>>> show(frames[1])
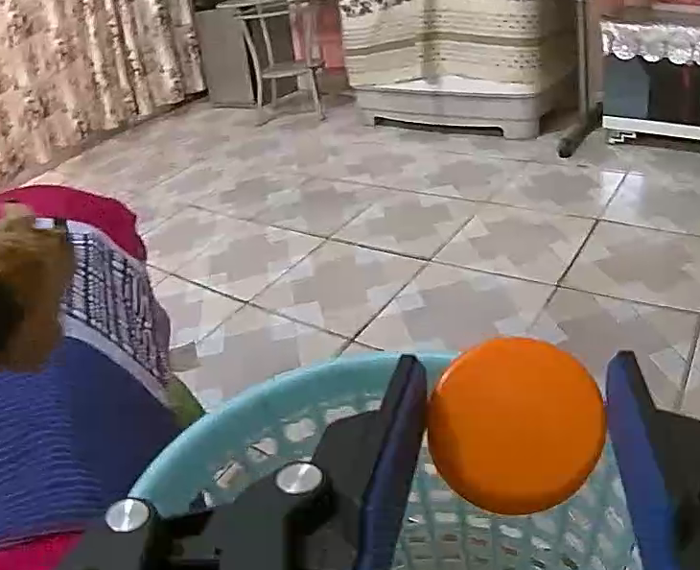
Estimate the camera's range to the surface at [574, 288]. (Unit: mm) 1152
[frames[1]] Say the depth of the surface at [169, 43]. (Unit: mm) 2807
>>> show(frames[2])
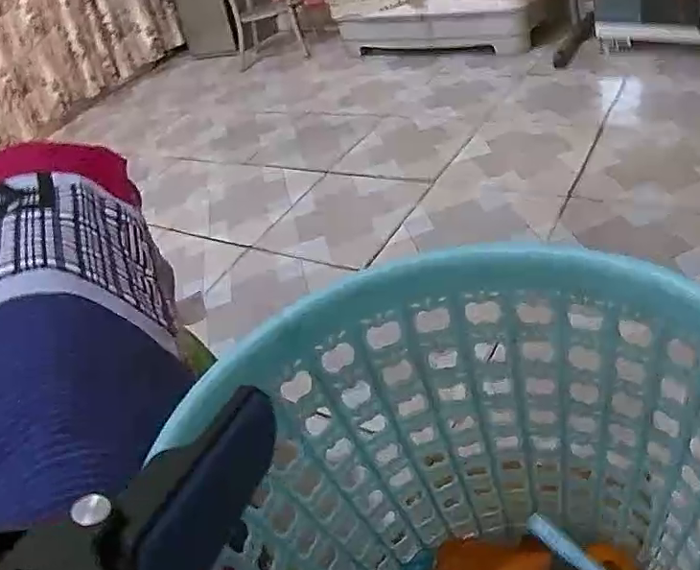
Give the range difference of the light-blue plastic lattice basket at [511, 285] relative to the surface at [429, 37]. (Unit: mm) -1602
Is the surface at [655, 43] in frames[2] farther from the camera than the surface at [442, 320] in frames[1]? yes
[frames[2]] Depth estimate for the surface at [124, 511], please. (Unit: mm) 81
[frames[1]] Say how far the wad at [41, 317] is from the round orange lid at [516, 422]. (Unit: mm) 146
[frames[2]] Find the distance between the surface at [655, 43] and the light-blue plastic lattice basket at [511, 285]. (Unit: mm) 1758
